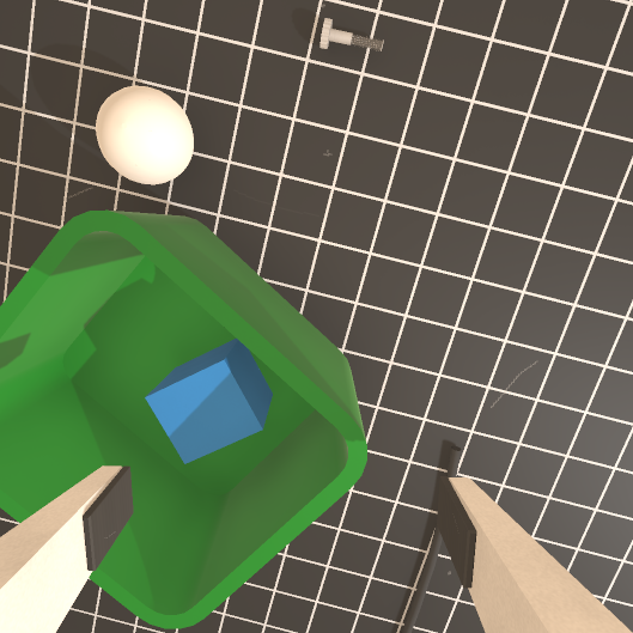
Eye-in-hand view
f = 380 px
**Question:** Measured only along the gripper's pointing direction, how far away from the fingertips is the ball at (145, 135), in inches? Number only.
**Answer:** 2.1

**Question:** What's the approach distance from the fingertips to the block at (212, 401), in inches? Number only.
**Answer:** 2.2

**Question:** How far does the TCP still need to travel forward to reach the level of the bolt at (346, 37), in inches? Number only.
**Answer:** 3.4

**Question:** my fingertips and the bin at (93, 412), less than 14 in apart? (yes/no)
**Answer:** Yes.

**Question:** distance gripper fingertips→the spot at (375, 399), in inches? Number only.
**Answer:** 4.2

